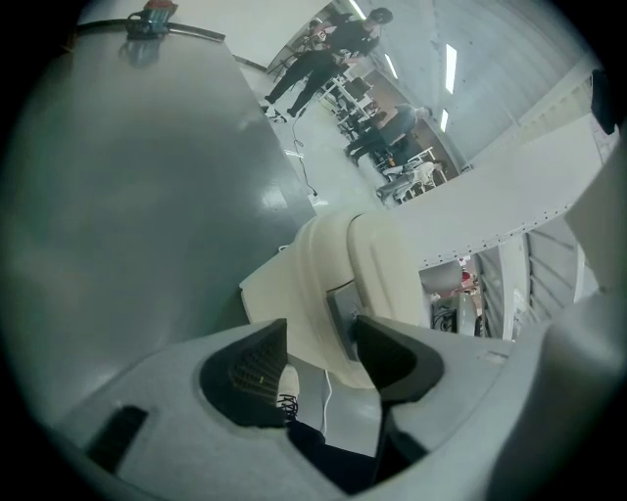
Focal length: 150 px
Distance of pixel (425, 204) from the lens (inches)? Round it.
Its depth is about 16 inches.
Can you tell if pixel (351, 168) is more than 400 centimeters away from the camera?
no
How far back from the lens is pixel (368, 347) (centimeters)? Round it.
Its depth is about 8 centimeters.
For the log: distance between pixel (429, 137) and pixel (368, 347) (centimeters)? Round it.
~568 centimeters
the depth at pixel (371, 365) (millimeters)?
Close to 73 millimeters.
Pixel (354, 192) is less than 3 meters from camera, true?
yes
